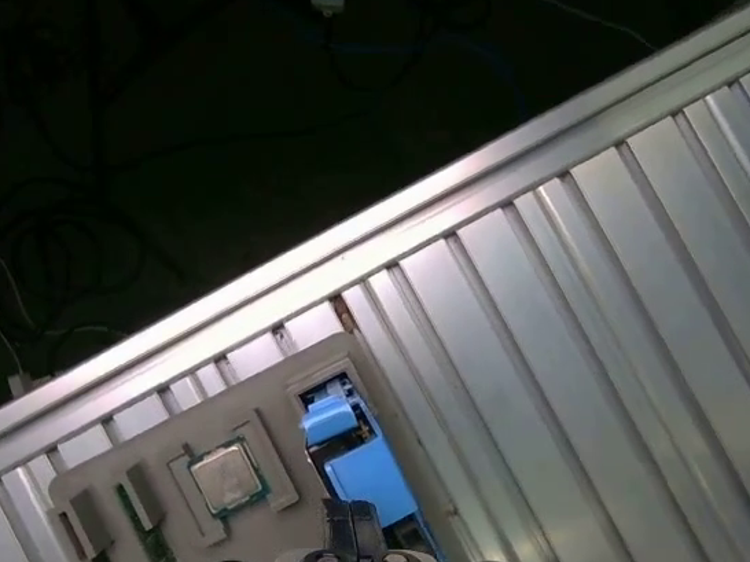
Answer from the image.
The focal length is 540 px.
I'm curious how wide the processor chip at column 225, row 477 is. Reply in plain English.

Looks like 0.034 m.

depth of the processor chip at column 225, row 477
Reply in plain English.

0.309 m or so.

